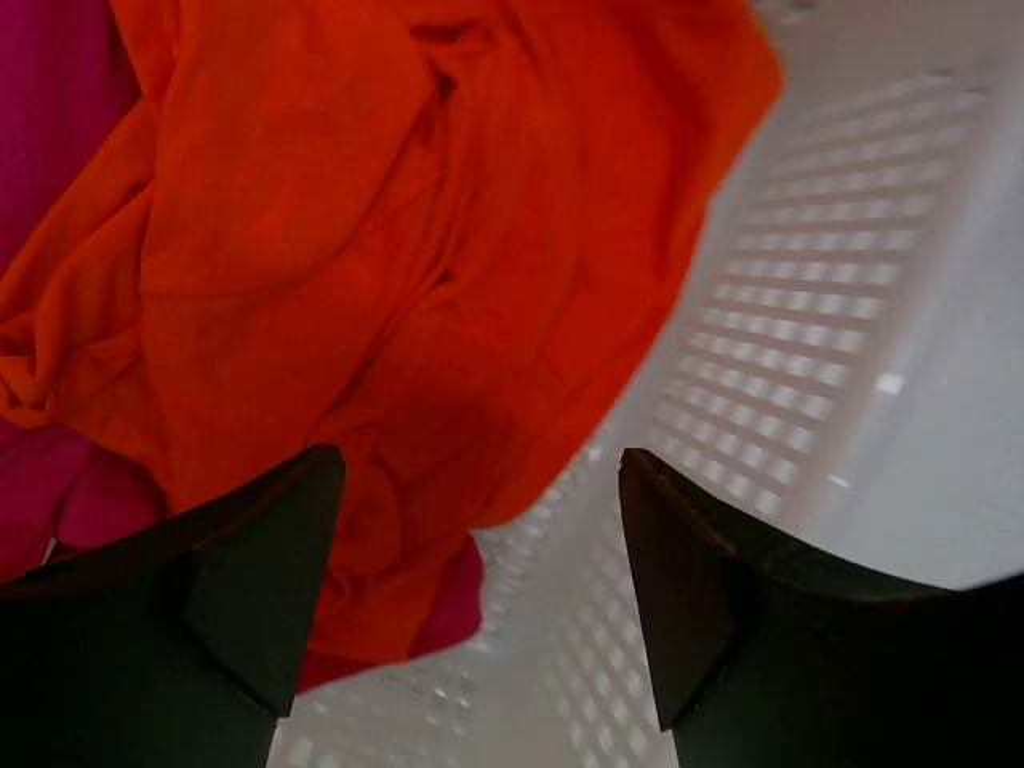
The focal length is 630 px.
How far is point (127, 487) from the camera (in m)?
0.215
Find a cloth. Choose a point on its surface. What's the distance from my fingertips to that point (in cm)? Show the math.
Where the fingertips would meet: at (477, 460), depth ≈ 14.9 cm
Cloth: at (389, 231), depth ≈ 21.0 cm
Forward = object depth − fingertip depth = 21.0 − 14.9 = 6.1 cm
Right of the fingertips ≈ -3.1 cm
Down from the fingertips ≈ -7.0 cm
Straight-line distance = √(forward² + right² + down²) = √(6.1² + (-3.1)² + (-7.0)²) = 9.8 cm
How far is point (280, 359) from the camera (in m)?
0.206
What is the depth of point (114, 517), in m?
0.214
